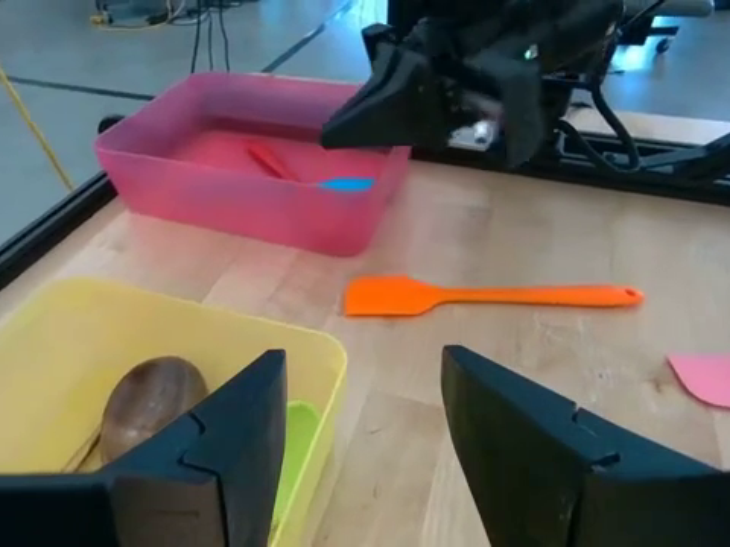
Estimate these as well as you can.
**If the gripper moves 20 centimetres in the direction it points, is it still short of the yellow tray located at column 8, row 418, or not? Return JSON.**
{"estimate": false}

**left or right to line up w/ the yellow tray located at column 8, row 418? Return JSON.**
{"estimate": "left"}

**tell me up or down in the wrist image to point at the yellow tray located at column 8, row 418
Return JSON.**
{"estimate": "down"}

